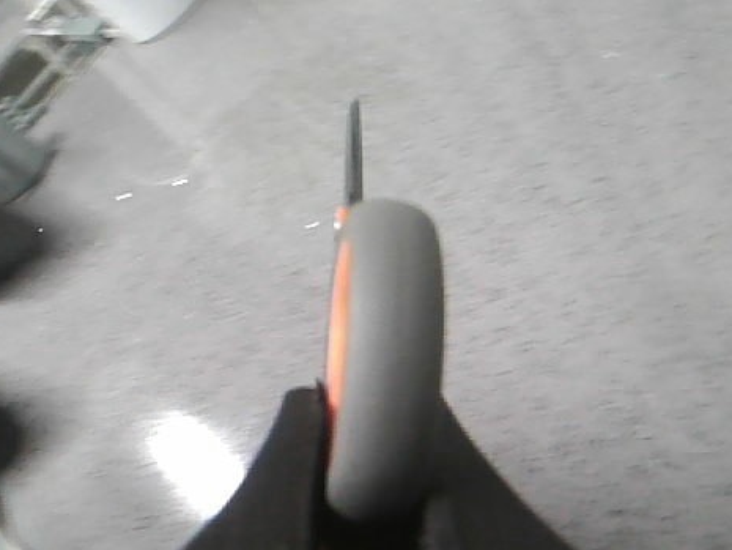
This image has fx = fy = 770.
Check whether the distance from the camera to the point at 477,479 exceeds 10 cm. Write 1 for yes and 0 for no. 0
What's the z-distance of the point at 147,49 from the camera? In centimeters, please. about 103.8 cm
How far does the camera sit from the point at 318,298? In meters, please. about 0.493 m
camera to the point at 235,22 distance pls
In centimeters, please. about 89.5 cm
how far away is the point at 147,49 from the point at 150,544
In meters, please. about 0.767 m
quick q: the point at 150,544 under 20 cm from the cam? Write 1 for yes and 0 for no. 0
